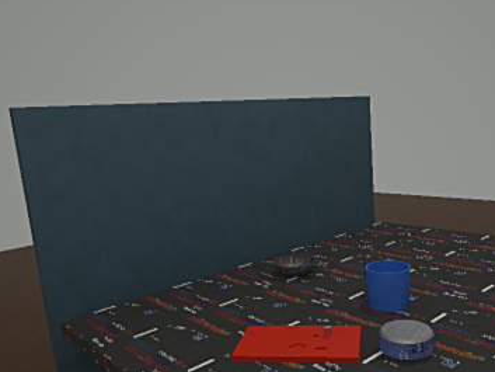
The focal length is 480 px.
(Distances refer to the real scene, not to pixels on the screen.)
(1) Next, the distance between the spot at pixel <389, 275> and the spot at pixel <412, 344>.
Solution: 7.9 in
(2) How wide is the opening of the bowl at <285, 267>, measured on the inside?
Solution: 4.0 in
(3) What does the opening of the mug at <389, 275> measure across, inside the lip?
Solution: 3.2 in
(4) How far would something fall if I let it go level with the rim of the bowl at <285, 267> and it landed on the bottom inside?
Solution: 1.3 in
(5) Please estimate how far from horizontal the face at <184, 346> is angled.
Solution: 0°
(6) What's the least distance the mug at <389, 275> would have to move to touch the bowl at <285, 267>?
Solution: 6.7 in
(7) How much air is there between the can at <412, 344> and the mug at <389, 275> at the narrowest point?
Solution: 4.4 in
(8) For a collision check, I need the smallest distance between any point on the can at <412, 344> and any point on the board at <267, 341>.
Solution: 1.2 in
